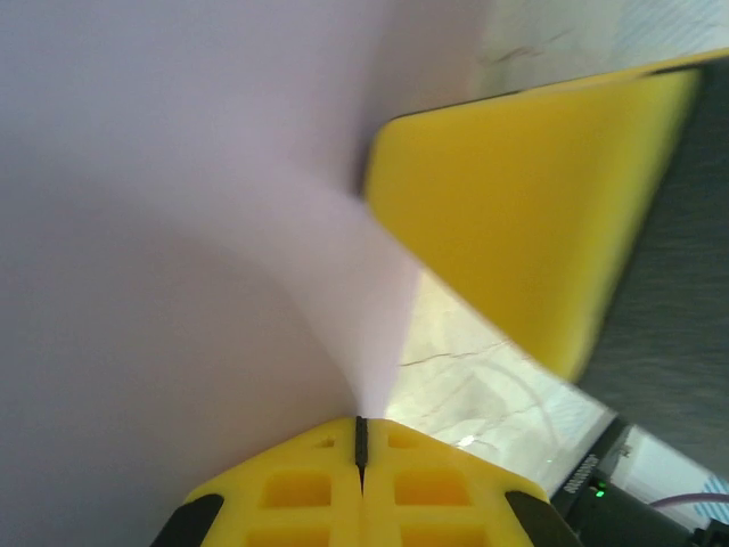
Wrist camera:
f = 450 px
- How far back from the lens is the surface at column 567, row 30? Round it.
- 10 centimeters
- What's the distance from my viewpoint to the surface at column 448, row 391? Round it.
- 12 centimeters
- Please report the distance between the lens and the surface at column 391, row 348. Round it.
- 10 centimeters
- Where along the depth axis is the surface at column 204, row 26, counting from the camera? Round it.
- 5 centimeters
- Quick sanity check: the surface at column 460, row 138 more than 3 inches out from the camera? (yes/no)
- no
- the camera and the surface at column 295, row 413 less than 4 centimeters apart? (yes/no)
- no
